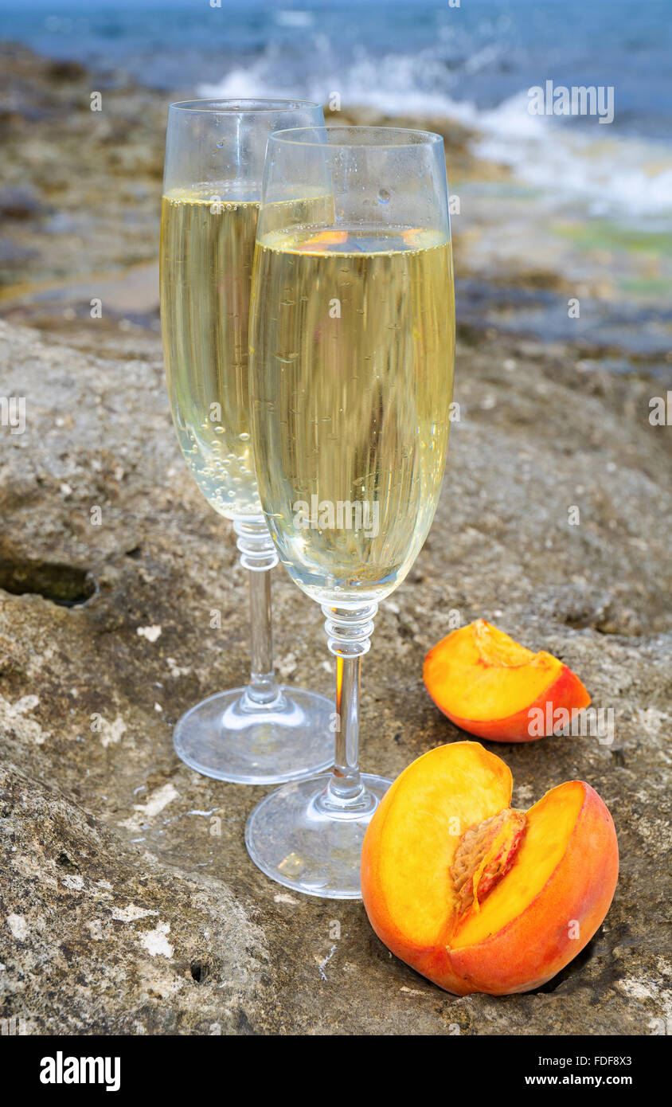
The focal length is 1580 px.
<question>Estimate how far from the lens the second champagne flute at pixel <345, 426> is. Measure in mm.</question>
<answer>415 millimetres</answer>
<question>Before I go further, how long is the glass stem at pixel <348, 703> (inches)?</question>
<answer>2.4 inches</answer>
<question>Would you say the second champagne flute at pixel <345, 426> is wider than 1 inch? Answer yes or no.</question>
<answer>Yes</answer>
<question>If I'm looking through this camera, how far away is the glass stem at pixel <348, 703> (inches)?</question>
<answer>18.8 inches</answer>
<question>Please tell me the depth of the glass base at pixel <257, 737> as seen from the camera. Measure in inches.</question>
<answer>21.3 inches</answer>
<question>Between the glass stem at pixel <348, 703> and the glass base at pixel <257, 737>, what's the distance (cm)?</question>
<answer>7.3 centimetres</answer>
